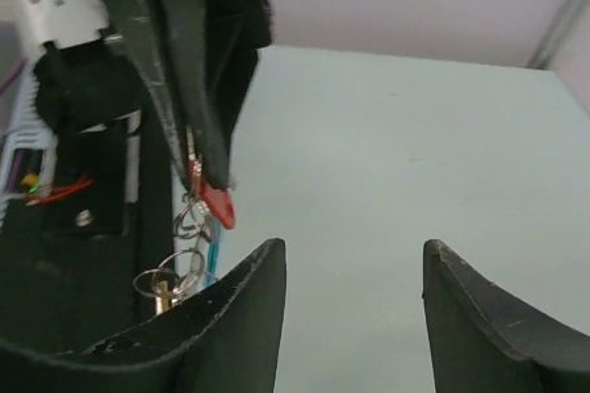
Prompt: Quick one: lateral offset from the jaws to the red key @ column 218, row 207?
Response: 5.5 centimeters to the left

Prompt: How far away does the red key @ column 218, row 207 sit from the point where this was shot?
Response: 20.6 centimeters

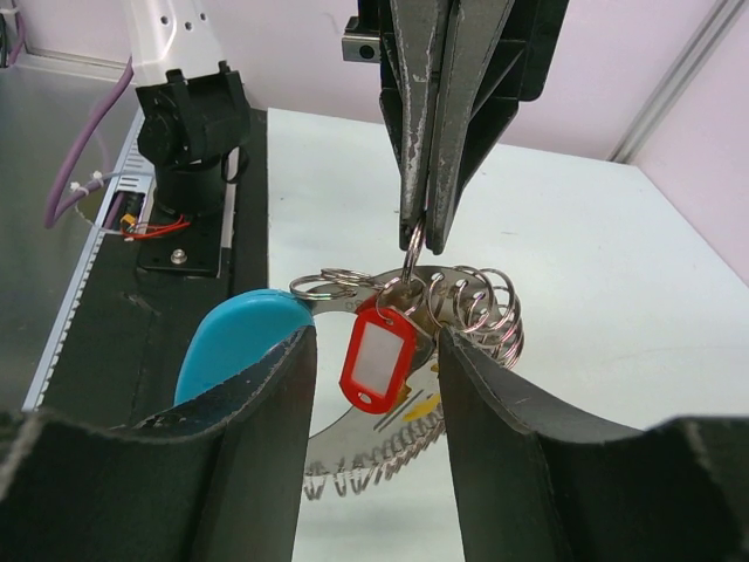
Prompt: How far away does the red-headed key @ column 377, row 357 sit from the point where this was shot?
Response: 16.3 centimeters

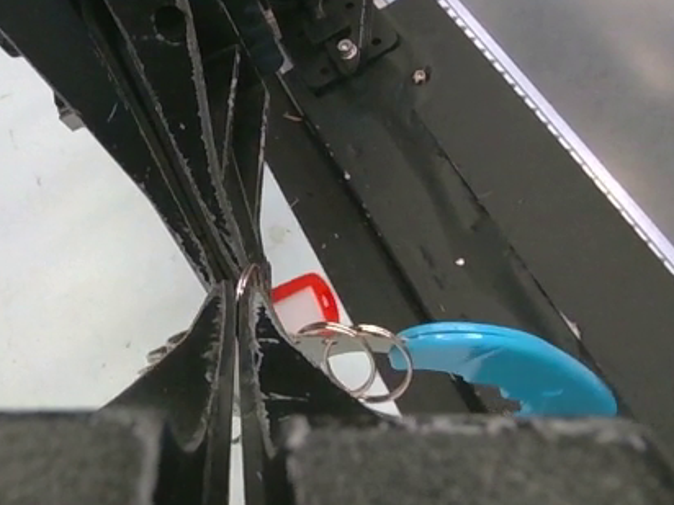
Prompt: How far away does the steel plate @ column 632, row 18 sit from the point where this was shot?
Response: 38.7 centimeters

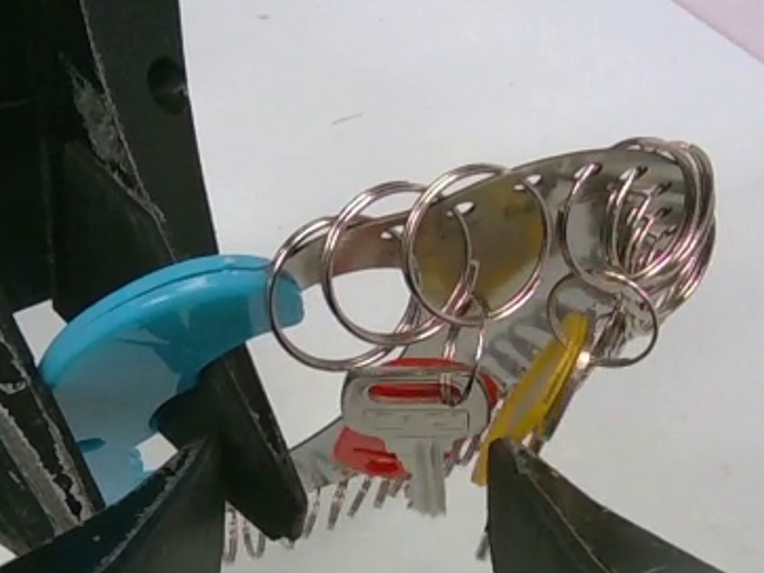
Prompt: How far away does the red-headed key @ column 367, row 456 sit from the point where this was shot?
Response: 15.3 centimeters

